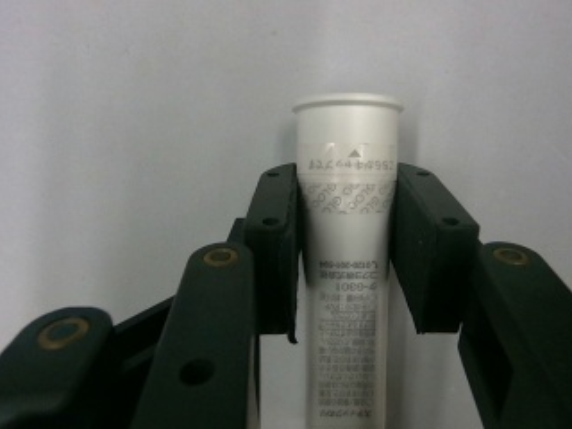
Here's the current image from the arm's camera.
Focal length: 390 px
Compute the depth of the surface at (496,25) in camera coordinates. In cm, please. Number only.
10.2
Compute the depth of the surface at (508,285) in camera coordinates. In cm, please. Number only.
6.1
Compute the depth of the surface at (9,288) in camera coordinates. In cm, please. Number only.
12.1
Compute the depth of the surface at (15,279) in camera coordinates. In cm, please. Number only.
12.1
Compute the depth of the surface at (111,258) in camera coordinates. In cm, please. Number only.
11.7
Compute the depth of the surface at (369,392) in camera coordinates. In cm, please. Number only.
8.8
